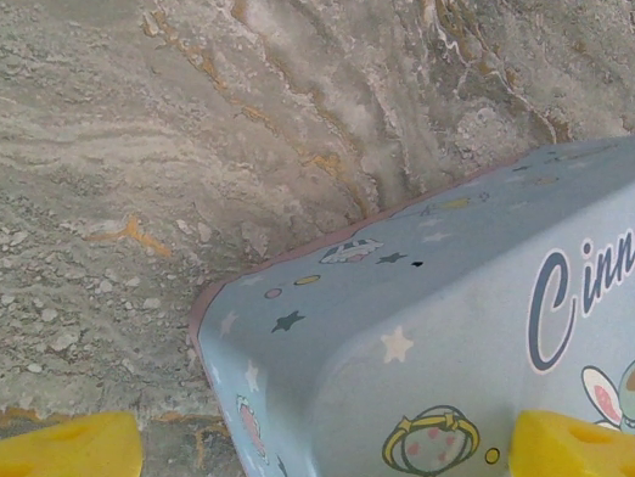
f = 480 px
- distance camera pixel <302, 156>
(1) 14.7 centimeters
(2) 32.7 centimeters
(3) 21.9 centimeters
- 1
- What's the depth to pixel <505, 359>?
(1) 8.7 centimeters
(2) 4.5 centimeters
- 1
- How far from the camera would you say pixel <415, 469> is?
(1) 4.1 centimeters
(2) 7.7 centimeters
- 2
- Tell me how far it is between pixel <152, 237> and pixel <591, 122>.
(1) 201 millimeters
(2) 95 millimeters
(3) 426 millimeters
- 1
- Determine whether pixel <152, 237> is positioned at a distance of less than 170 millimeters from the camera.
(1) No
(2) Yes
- 2
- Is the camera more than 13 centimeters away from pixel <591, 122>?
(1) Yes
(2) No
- 1
